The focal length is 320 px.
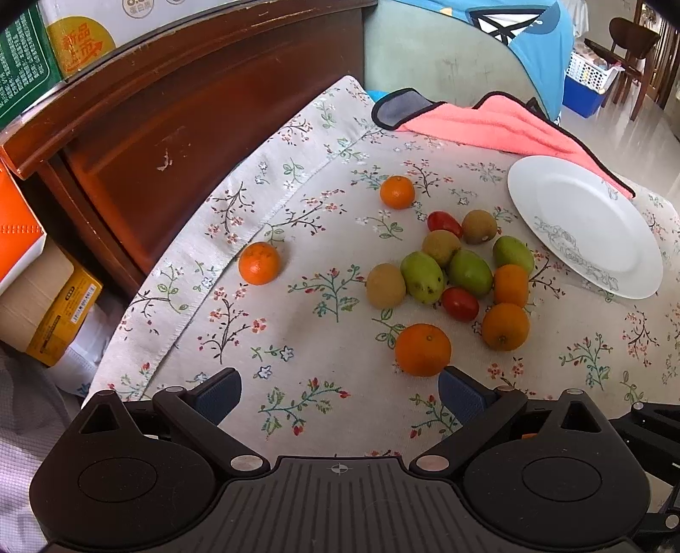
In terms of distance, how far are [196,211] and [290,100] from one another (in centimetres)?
16.2

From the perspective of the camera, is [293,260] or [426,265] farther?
[293,260]

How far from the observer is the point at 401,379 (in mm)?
185

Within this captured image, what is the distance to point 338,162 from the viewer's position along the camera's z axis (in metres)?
0.311

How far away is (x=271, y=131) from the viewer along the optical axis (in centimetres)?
29.3

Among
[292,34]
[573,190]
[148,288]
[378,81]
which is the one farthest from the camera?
[378,81]

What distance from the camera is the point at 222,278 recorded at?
9.28 inches

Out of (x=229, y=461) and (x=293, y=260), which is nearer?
(x=229, y=461)

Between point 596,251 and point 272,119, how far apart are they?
347mm

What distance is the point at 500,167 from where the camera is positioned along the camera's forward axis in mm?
304

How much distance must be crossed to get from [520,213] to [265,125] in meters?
0.257

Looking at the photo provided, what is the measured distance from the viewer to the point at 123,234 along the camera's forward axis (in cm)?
19.6

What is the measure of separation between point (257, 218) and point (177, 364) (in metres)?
0.140

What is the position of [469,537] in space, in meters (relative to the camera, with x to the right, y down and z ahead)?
(0.020, 0.038, 0.036)

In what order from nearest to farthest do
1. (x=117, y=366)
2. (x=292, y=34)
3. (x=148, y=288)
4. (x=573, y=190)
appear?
(x=117, y=366)
(x=148, y=288)
(x=292, y=34)
(x=573, y=190)

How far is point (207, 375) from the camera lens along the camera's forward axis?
7.60 inches

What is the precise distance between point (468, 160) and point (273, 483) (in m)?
0.354

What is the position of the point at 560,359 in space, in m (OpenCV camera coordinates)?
(0.155, 0.046, 0.181)

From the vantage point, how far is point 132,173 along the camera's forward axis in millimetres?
179

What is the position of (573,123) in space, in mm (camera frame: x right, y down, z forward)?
(1128, -825, 1062)

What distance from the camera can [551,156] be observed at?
0.304m

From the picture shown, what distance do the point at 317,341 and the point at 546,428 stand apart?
6.08 inches

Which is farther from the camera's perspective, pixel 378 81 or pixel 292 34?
pixel 378 81
